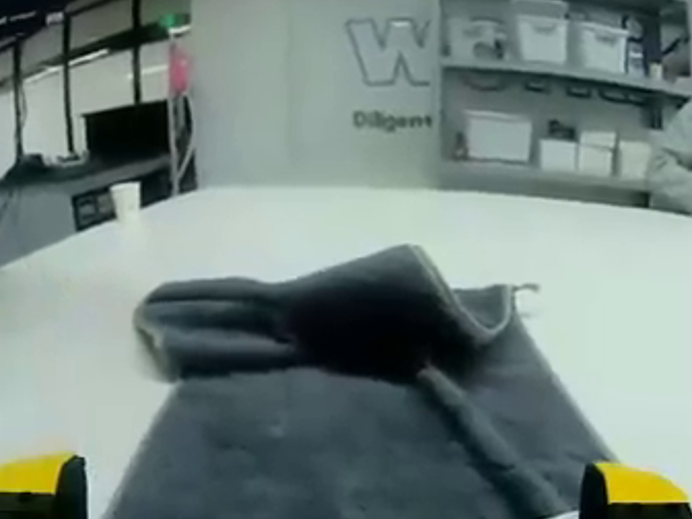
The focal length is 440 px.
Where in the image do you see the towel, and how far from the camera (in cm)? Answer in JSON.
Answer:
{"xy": [338, 466], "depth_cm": 24.5}

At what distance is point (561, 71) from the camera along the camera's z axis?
1.816 metres

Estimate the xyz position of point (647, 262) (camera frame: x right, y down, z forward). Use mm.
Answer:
(524, 2, 624)

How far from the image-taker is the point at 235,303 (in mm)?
389

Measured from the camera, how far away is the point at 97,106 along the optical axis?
3.594 metres

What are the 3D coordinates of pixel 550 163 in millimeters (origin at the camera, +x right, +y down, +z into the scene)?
(1185, -553, 2277)

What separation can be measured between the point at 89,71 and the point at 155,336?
440.6 centimetres

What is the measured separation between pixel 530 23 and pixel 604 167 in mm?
955

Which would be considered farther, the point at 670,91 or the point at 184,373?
the point at 670,91

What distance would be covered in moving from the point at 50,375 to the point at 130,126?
332.2cm

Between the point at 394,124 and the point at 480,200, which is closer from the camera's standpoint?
the point at 480,200

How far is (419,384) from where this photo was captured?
324 millimetres

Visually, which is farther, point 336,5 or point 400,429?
point 336,5

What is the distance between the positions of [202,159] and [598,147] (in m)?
2.560

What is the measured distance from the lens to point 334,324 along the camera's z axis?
0.356 m

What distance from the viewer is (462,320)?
328 millimetres

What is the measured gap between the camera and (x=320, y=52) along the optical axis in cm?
266.1

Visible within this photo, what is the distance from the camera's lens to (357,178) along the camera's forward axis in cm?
290.9
